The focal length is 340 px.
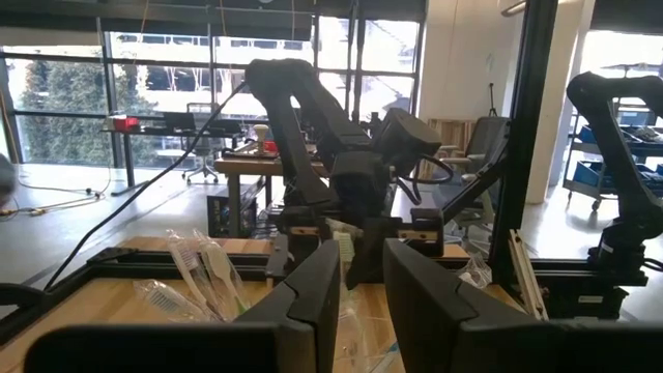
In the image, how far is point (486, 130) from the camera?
2.686 meters

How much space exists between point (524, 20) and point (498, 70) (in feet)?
12.668

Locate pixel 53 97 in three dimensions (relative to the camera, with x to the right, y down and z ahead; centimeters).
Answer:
(-351.0, -114.8, 415.1)

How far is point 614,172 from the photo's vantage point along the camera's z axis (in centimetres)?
60.2

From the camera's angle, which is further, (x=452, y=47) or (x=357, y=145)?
(x=452, y=47)

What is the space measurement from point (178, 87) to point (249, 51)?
0.975 m

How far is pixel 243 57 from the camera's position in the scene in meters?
3.959

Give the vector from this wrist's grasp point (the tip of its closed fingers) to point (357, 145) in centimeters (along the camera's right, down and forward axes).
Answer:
(2.2, -7.8, 33.9)

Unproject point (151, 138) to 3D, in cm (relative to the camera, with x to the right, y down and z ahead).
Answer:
(-221.7, -62.5, 406.3)

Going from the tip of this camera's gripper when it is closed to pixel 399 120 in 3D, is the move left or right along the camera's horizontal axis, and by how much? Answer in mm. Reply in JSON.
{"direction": "right", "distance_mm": 69}

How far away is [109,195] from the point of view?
3823 millimetres

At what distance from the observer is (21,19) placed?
3972 millimetres

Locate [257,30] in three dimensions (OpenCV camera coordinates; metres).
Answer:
(-0.892, -1.860, 3.903)

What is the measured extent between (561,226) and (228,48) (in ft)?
13.547

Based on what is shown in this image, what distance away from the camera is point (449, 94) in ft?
12.945

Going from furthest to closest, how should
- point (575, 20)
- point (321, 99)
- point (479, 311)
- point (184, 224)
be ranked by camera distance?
1. point (575, 20)
2. point (184, 224)
3. point (321, 99)
4. point (479, 311)

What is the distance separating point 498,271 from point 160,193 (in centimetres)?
405.8

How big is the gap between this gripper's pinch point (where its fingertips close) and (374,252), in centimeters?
23.9

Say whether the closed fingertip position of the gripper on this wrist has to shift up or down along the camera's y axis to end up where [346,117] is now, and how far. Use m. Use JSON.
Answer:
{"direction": "up", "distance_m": 0.127}

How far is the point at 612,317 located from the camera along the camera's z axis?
2.016 feet

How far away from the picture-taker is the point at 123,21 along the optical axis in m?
3.954

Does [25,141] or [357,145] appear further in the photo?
[25,141]

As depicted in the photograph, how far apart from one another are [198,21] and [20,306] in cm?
422.0

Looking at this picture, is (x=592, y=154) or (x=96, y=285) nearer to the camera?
(x=96, y=285)

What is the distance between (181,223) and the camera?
9.998 ft

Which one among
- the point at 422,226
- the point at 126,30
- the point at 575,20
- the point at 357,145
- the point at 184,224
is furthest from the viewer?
the point at 126,30

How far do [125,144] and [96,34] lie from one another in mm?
1382
